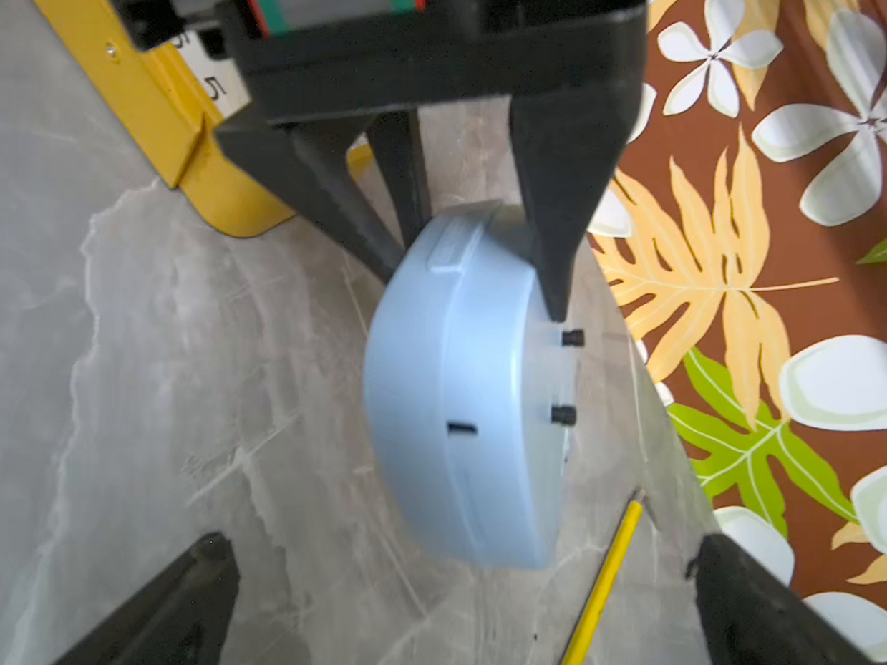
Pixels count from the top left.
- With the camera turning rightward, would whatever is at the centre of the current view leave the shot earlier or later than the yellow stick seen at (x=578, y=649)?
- earlier
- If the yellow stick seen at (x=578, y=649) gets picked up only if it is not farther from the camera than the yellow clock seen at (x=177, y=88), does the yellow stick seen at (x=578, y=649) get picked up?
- no
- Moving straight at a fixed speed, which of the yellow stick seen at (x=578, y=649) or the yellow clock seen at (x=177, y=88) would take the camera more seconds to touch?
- the yellow stick
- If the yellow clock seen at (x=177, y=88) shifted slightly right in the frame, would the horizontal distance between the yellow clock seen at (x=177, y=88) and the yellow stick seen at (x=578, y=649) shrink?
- yes
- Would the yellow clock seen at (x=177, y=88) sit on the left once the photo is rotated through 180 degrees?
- no
